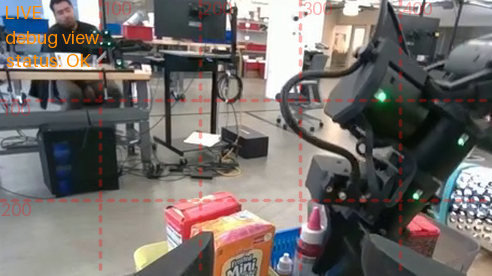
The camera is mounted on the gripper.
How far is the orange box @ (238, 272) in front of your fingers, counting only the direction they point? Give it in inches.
7.6
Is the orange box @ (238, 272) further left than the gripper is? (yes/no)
Yes.
